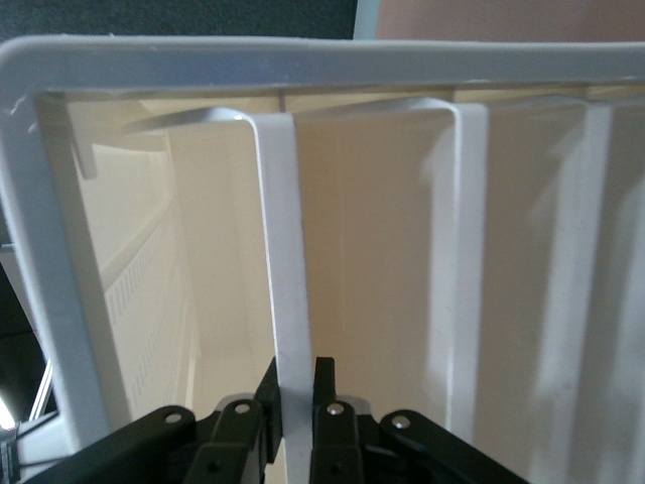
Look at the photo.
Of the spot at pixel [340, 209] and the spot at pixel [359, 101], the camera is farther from the spot at pixel [340, 209].
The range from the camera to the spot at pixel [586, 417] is 20.4 centimetres.
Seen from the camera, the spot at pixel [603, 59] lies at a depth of 13.8 centimetres.
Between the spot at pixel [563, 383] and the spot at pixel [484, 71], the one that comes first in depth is the spot at pixel [484, 71].
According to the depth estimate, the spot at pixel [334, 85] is 11.7 centimetres from the camera.
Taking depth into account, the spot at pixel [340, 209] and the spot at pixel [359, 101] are 4.3 centimetres apart.
